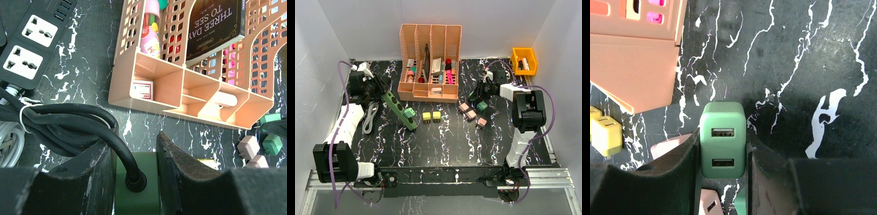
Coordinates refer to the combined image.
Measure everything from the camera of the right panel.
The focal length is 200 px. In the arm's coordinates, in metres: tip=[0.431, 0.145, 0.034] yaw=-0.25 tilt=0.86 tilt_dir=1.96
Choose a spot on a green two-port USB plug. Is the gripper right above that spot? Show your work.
Green two-port USB plug: at (722, 138)
Spot straight below the gripper: (737, 125)
Error right in the image ≈ 0.020 m (measured in the arm's xy plane; from this camera angle, the point appears left of the landing spot)
Error up in the image ≈ 0.008 m (measured in the arm's xy plane; from this camera angle, the point appears below the landing spot)
Image right, in the arm's axes = (cos(yaw), sin(yaw)) = (cos(-0.25), sin(-0.25)) = (0.969, -0.247)
Image up, in the arm's axes = (-sin(yaw), cos(yaw)) = (0.247, 0.969)
Move = error right · image right + error up · image up = 0.020 · (0.969, -0.247) + 0.008 · (0.247, 0.969) = (0.021, 0.003) m
New position = tip + move = (0.431, 0.145) + (0.021, 0.003) = (0.452, 0.148) m
Distance to move = √(0.021² + 0.003²) = 0.021 m
Lined up (within 0.02 m)? 0.021 ≥ 0.02, so no
